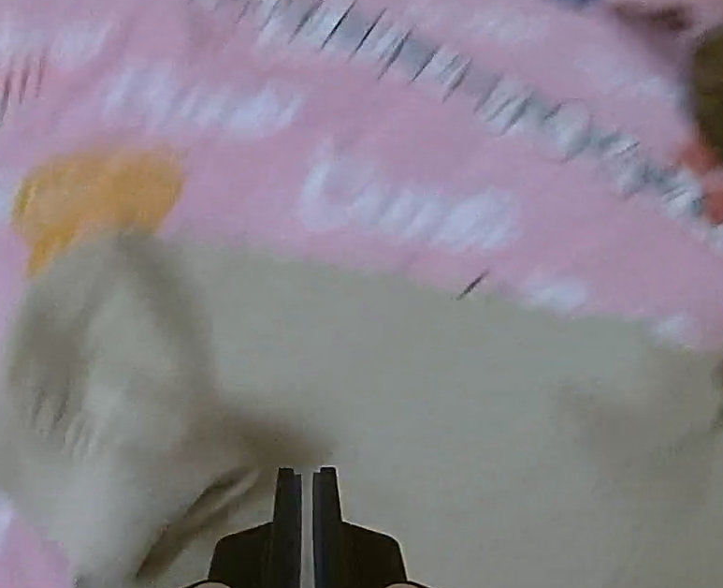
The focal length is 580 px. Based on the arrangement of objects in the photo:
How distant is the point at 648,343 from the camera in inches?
15.72

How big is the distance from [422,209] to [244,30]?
23.8 centimetres

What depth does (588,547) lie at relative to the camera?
31.4cm

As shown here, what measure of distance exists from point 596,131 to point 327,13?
27.6cm

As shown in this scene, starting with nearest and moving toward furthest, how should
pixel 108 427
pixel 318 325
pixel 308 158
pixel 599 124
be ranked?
pixel 108 427 < pixel 318 325 < pixel 308 158 < pixel 599 124

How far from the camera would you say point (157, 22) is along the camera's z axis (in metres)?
0.464

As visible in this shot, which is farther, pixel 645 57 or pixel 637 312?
pixel 645 57

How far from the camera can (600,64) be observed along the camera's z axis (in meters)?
0.564

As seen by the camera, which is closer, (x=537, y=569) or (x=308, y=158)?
(x=537, y=569)

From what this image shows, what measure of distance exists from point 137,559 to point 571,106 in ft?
1.699

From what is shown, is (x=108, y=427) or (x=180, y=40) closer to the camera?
(x=108, y=427)

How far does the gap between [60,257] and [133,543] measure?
184 millimetres

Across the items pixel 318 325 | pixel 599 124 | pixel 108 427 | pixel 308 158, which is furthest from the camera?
pixel 599 124

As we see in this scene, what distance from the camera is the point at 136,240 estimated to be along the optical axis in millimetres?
351

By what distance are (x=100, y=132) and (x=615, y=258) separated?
1.342 ft

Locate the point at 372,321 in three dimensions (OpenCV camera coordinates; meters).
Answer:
(0.007, 0.017, 0.362)

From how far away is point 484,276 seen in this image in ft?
1.300

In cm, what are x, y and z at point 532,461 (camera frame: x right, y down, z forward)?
(10.7, 10.1, 33.7)

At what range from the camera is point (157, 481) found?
277 mm

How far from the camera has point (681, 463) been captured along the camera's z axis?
1.127ft

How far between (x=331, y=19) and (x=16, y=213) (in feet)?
1.101

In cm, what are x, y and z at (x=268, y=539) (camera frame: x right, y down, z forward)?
(-1.6, 4.2, 9.3)

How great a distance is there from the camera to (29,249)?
1.093 ft
